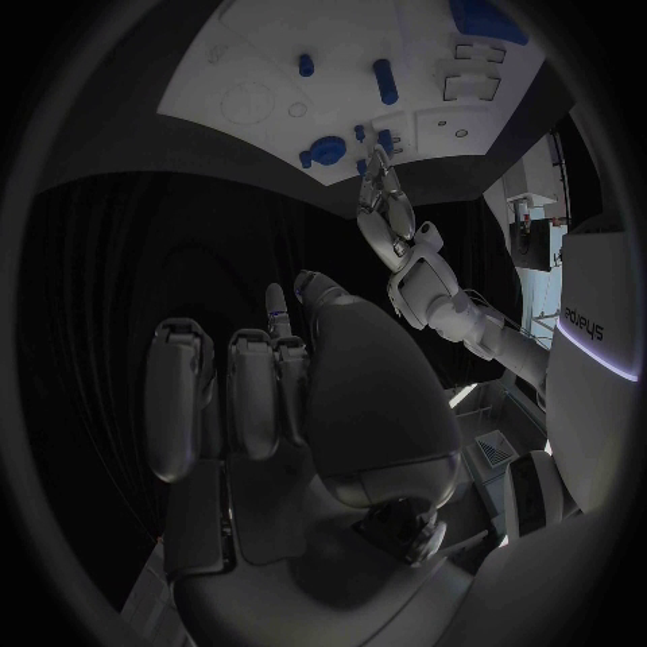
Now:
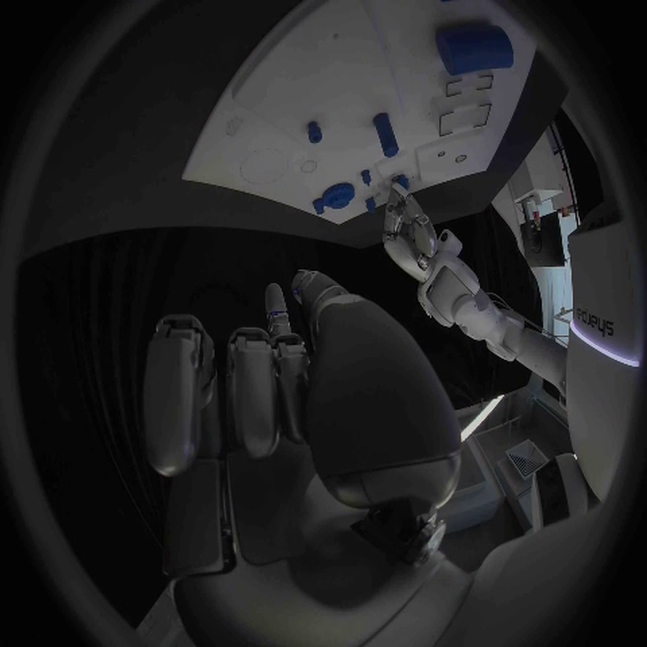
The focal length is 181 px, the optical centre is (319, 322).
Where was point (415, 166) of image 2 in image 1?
[413, 132]
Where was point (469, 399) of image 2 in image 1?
[444, 383]
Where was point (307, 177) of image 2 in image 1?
[295, 123]
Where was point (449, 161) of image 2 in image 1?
[449, 133]
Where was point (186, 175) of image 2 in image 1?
[162, 109]
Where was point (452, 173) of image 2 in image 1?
[450, 148]
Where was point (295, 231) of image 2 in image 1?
[279, 187]
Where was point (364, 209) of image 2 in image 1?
[355, 172]
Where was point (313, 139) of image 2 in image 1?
[304, 74]
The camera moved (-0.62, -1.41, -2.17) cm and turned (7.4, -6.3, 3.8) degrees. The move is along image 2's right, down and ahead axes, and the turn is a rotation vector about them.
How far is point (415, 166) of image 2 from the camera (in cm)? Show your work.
In image 1: (413, 132)
Lens distortion: too large to triangulate
Depth ≈ 24.0 cm
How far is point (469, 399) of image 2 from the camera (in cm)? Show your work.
In image 1: (444, 383)
Lens distortion: too large to triangulate
Depth ≈ 99.2 cm
